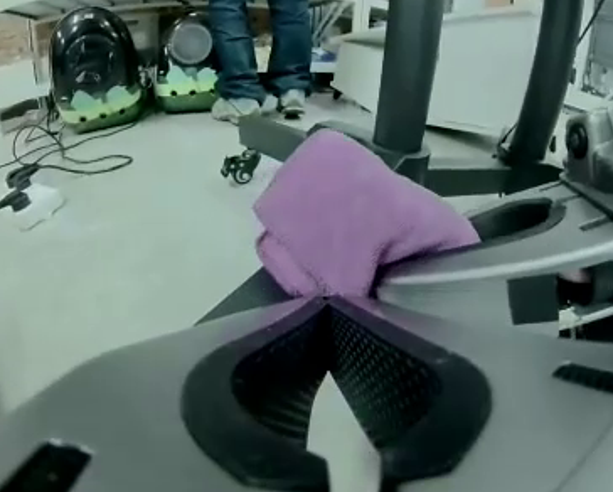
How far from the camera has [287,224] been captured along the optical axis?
0.399ft

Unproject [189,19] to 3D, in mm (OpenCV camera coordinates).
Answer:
(-474, -829, 672)

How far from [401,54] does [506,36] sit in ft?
2.016

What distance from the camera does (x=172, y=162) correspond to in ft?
1.691

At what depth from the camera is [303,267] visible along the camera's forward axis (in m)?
0.122

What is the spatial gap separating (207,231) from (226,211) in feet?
0.173

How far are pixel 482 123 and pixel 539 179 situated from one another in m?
0.466

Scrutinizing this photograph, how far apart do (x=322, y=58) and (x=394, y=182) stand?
1598 millimetres

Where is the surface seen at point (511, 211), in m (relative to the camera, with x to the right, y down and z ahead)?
(0.111, -0.013, 0.115)

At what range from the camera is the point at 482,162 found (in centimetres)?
25.9

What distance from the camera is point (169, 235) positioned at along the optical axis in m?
0.336

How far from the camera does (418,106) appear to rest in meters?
0.189

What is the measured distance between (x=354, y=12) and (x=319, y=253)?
163.0cm

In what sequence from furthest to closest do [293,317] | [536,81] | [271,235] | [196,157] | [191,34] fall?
[191,34]
[196,157]
[536,81]
[271,235]
[293,317]

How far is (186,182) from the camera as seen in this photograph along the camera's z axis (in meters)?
0.445

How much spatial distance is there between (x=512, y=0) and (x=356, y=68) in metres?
4.237

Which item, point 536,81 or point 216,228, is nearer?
point 536,81

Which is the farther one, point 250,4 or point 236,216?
point 250,4

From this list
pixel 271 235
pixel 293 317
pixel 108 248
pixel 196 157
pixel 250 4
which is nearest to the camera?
pixel 293 317

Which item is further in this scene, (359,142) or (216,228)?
(216,228)

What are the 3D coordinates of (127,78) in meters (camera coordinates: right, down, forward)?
(-0.622, -0.520, 0.631)

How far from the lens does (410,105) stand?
188mm

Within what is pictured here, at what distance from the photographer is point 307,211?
0.116m
